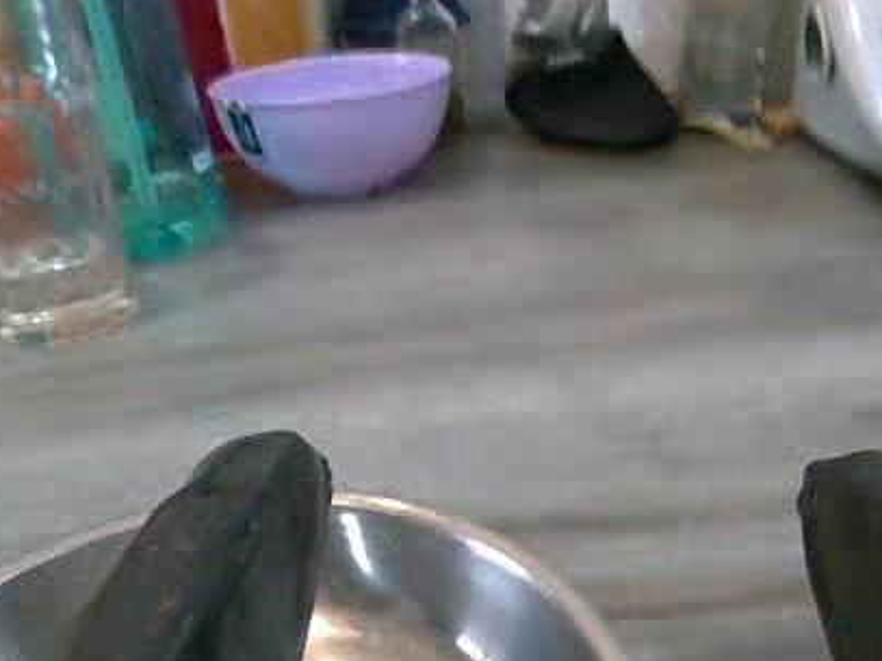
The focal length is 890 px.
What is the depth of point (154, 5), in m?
0.404
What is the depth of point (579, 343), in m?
0.324
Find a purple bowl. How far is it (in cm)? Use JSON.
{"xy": [336, 126], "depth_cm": 46.5}
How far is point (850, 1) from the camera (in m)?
0.374
